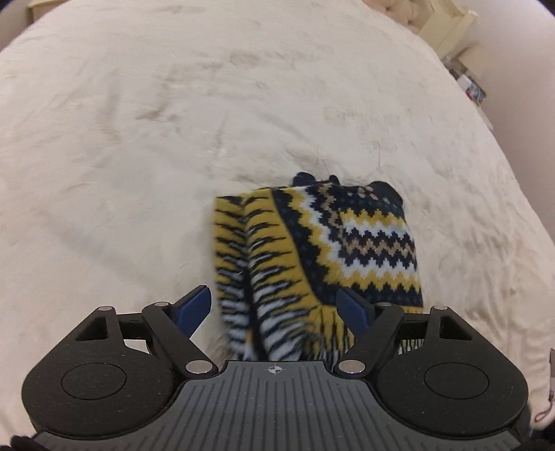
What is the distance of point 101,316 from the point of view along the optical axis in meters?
0.080

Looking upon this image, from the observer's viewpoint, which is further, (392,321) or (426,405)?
(392,321)

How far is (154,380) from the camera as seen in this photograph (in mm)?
54

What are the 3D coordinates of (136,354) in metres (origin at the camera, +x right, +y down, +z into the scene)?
(-0.040, 0.034, 0.062)

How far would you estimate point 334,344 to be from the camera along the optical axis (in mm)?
203

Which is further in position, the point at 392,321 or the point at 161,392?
the point at 392,321

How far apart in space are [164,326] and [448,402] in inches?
3.54

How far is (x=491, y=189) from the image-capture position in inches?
18.81

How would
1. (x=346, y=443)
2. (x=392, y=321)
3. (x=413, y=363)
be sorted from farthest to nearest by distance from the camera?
(x=392, y=321), (x=413, y=363), (x=346, y=443)

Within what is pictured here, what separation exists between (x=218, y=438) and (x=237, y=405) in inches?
0.42

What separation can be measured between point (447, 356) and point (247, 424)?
0.058 metres

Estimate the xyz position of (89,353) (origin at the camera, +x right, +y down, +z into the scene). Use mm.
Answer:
(-55, 35, 56)

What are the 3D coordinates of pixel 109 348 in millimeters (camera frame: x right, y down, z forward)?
(-50, 34, 61)

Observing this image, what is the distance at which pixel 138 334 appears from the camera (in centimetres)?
8.3

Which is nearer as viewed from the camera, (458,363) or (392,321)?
(458,363)

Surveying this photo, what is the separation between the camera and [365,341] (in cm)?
7.4

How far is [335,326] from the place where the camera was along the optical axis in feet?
0.685

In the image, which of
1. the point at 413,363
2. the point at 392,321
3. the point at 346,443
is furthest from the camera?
the point at 392,321

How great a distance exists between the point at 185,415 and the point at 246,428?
1.4 centimetres

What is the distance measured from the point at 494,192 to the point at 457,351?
674 mm

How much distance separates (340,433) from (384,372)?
24 millimetres

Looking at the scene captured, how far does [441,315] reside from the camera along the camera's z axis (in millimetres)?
81

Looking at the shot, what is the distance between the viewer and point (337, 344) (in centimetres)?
20.4
